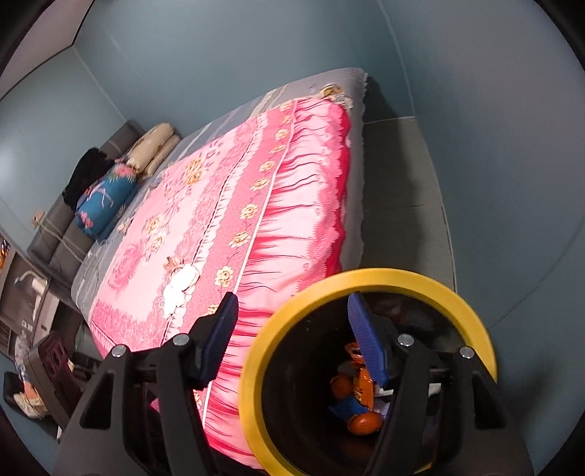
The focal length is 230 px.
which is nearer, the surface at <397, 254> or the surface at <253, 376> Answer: The surface at <253, 376>.
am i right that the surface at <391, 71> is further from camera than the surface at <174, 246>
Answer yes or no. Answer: Yes.
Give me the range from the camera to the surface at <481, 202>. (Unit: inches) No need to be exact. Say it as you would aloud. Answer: Fourteen inches.
